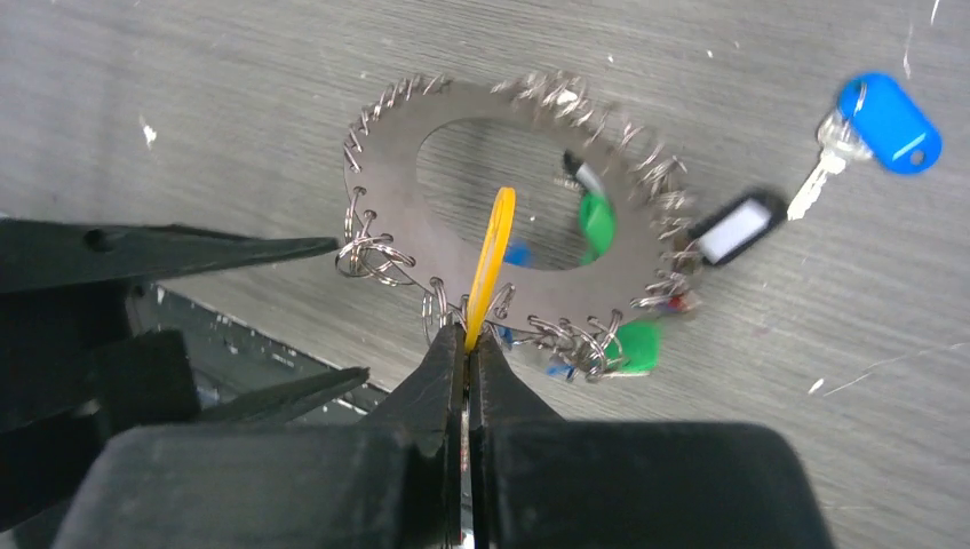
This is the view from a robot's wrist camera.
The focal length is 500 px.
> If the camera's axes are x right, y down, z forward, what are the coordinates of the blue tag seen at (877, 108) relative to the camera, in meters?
(0.169, -0.073, 0.207)
